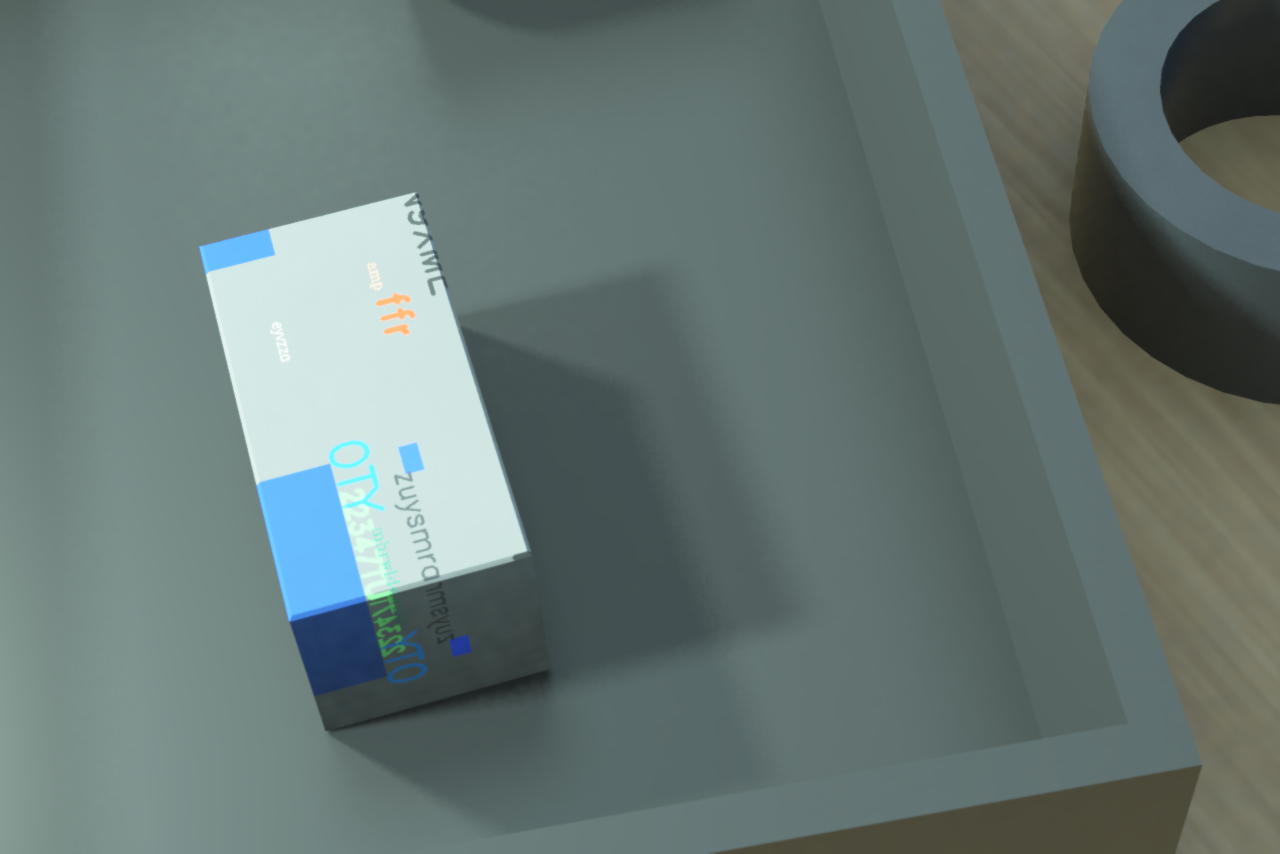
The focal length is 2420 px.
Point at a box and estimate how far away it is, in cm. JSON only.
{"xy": [375, 462], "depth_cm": 51.0}
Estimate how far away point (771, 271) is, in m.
0.596
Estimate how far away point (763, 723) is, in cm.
52.4
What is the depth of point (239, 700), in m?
0.534
